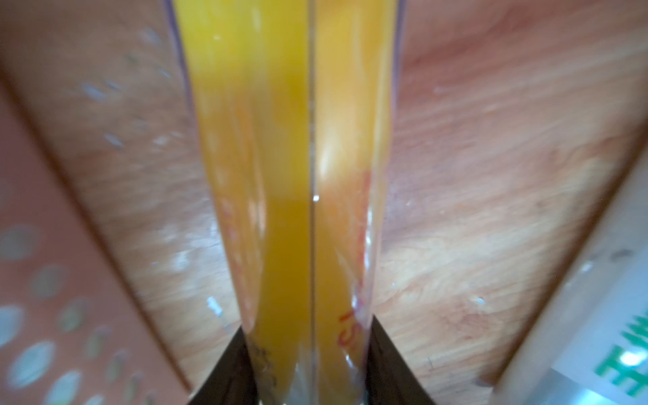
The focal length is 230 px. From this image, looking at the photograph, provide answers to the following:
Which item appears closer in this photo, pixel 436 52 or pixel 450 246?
pixel 436 52

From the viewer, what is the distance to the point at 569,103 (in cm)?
8.9

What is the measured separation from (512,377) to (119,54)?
0.252 m

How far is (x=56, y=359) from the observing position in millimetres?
72

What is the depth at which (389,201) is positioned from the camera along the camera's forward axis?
0.100 meters

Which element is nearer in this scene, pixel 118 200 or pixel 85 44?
pixel 85 44

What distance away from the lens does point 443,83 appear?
0.270ft

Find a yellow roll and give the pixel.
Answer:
(280, 140)

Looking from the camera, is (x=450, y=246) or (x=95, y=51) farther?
(x=450, y=246)

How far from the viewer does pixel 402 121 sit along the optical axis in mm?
86

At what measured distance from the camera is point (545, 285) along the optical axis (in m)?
0.133

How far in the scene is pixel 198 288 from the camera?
110 mm

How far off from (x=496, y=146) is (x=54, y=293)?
0.169m

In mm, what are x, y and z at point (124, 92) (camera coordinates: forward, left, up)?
(74, 64, 32)

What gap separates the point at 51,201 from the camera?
0.254 feet

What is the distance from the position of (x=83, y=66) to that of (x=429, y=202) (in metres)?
0.134

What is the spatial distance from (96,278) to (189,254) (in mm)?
33

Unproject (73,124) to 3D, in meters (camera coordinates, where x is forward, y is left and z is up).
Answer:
(0.077, 0.083, 0.023)
